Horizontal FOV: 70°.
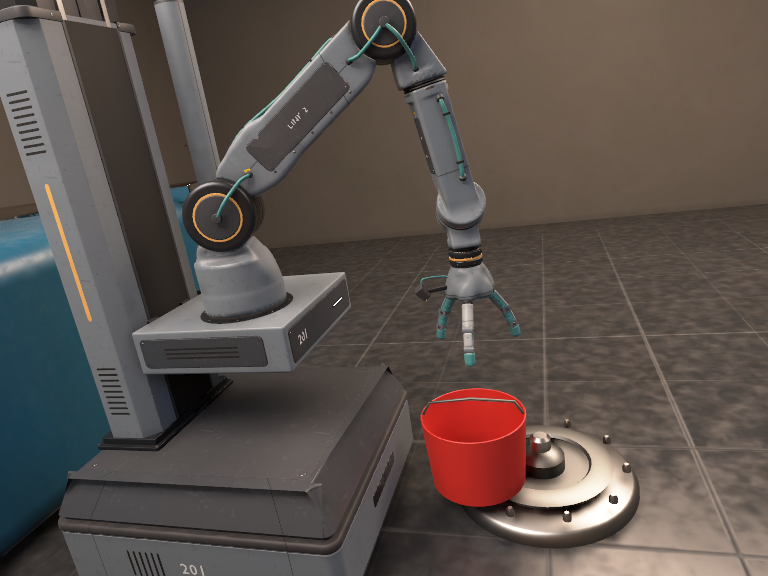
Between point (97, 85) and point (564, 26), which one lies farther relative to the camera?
point (564, 26)

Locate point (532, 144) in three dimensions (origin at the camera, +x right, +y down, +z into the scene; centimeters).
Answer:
(89.9, -86.9, 329.8)

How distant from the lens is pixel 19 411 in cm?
114.5

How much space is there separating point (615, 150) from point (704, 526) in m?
2.672

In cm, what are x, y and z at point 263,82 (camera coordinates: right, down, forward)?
(-79.9, -136.3, 361.2)

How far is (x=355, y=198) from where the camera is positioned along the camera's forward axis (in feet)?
12.141

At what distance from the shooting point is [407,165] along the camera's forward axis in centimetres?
353.7

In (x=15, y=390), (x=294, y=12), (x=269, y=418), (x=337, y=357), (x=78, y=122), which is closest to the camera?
(x=78, y=122)

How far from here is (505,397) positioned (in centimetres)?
110.0

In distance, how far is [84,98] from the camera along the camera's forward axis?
0.867m

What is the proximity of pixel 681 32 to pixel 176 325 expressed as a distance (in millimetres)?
3136

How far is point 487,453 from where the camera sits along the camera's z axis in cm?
95.7

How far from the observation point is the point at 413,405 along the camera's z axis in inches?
59.05

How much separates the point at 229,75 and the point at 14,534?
3.199 m

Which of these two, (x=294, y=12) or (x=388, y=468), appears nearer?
(x=388, y=468)

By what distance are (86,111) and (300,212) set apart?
298.1cm

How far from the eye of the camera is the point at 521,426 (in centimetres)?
98.4

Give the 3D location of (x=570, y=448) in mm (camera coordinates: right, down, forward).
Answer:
(393, 338, 1148)

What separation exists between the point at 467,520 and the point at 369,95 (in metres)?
2.942

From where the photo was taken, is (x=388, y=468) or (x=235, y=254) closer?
(x=235, y=254)

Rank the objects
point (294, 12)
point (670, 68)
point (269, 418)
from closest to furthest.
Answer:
point (269, 418), point (670, 68), point (294, 12)

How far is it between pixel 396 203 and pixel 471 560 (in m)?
2.878

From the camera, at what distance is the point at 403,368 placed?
1733 mm
